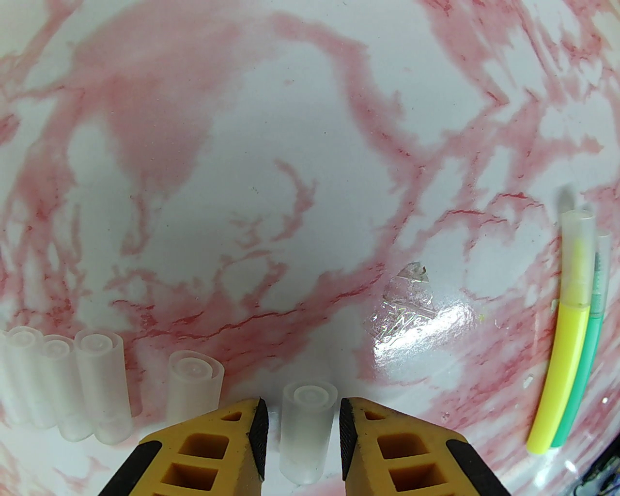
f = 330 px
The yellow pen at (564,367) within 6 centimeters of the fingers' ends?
Nope.

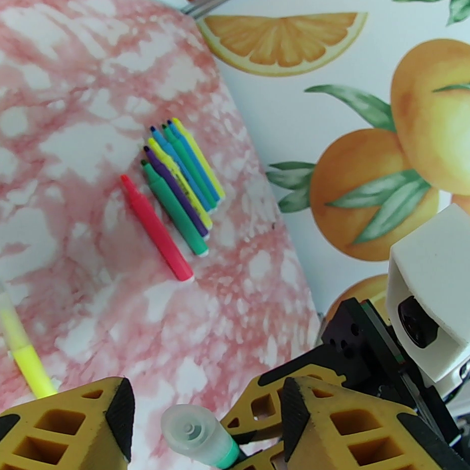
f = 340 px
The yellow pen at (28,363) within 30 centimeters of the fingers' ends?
Yep.

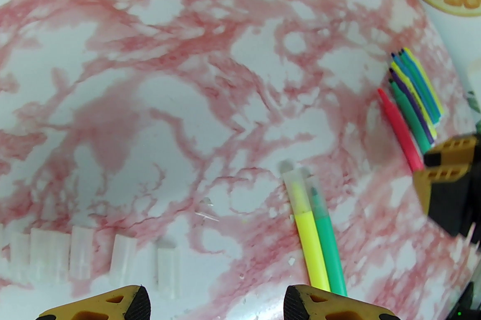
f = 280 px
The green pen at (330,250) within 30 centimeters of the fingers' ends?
Yep.

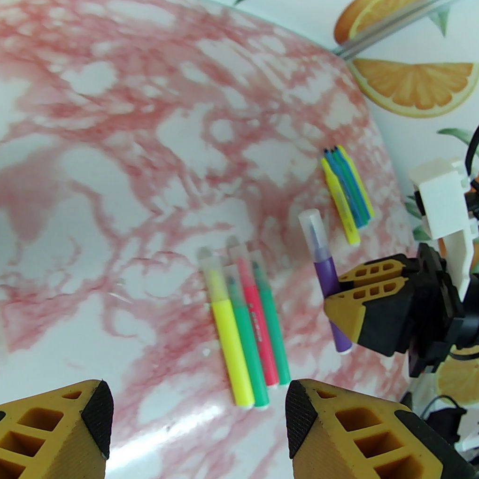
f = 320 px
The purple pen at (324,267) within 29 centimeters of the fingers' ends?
Yep.

